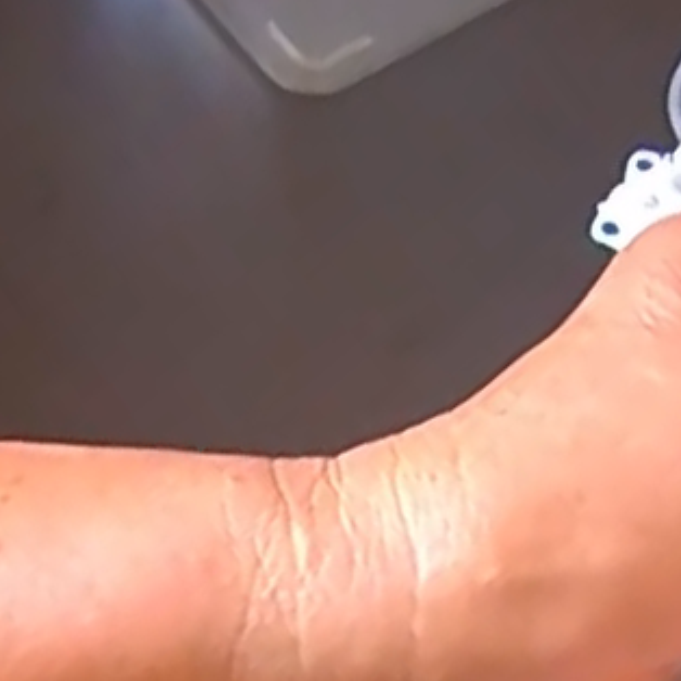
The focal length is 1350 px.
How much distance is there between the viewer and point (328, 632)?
0.671ft

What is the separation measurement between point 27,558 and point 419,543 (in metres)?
0.063

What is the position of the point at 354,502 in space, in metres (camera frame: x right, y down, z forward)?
(0.002, 0.025, 0.209)

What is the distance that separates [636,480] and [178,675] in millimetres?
77

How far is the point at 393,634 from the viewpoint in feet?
0.662

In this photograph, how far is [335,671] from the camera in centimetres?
20.7

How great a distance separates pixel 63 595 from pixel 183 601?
0.063 ft

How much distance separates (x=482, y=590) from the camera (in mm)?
197

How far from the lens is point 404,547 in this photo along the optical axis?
203 millimetres

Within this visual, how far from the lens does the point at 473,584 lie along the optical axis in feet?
0.647

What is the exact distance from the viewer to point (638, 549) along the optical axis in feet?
0.643

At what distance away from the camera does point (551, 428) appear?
20.4 cm

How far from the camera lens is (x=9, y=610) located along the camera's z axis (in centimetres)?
21.1

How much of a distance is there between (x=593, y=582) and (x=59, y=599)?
0.083 meters

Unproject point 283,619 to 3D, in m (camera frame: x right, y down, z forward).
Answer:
(-0.009, 0.043, 0.206)

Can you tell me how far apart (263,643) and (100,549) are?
0.097 ft

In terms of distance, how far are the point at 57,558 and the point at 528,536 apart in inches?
2.92

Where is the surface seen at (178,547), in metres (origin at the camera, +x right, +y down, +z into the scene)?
(-0.025, 0.033, 0.210)
